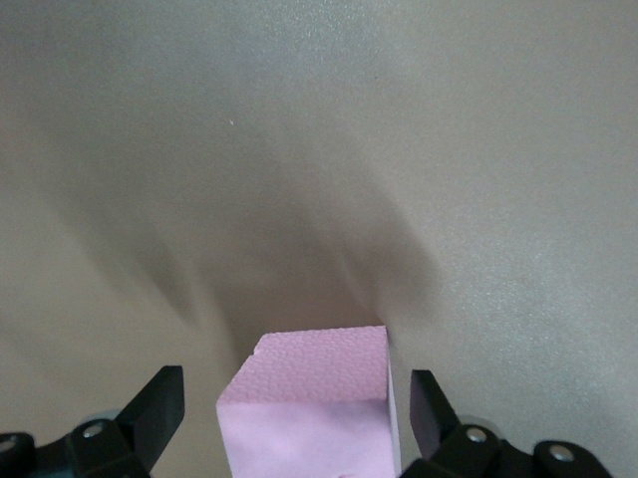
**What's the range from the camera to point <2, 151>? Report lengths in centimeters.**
The distance from the camera to point <2, 151> is 19.1 cm.

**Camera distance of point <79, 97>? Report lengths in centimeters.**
The distance between the camera and point <79, 97> comes out to 17.9 cm.

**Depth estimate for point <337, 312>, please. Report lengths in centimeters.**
Point <337, 312> lies at roughly 18.2 cm from the camera.

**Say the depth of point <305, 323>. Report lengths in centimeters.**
Along the camera's viewing axis, point <305, 323> is 18.6 cm out.

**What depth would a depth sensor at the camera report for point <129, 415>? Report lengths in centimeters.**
The z-distance from the camera to point <129, 415> is 11.5 cm.

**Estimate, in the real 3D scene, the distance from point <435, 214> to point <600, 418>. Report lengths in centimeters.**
Measured point to point, point <435, 214> and point <600, 418> are 12.1 cm apart.

